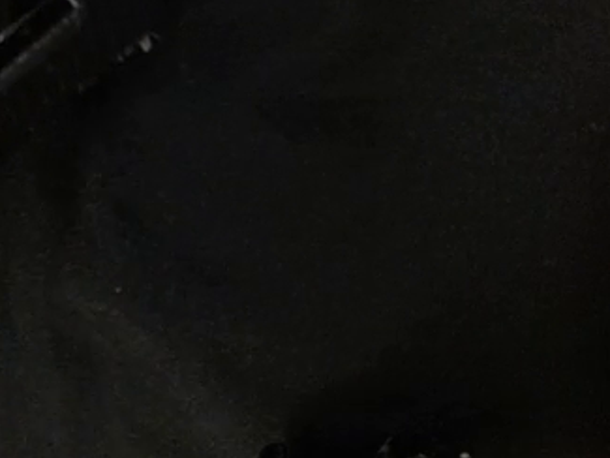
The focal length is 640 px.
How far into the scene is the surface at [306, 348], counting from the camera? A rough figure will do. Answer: 4 in
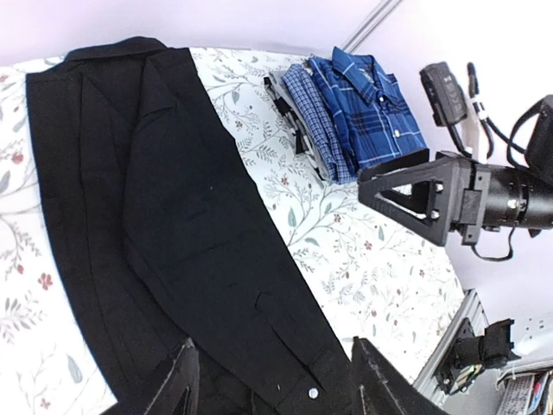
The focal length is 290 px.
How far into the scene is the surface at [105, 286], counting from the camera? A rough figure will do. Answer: 10 in
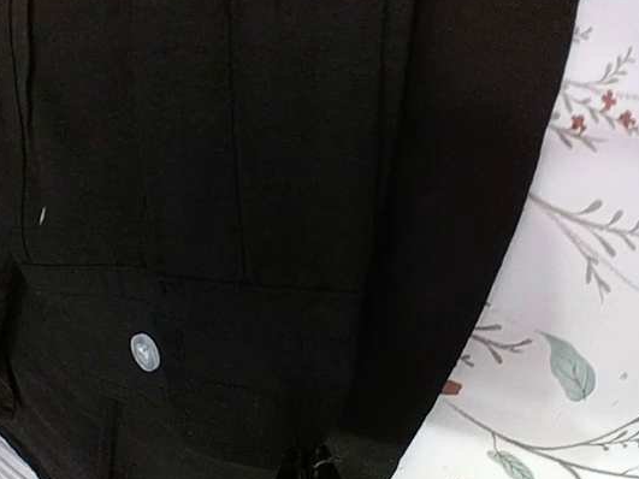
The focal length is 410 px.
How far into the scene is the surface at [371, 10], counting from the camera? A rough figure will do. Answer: 3 in
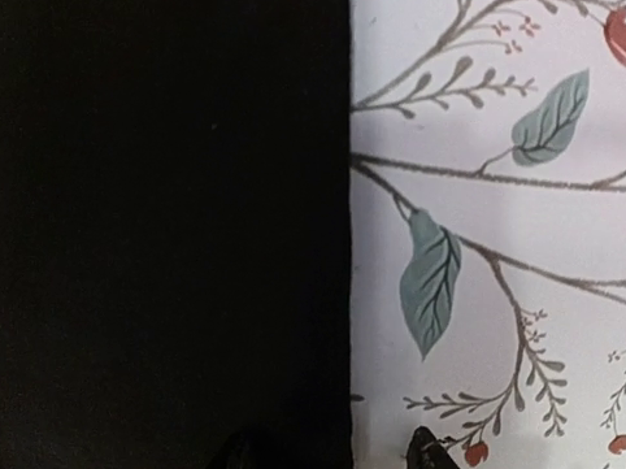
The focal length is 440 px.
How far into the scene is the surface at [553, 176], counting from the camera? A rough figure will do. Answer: 3 in
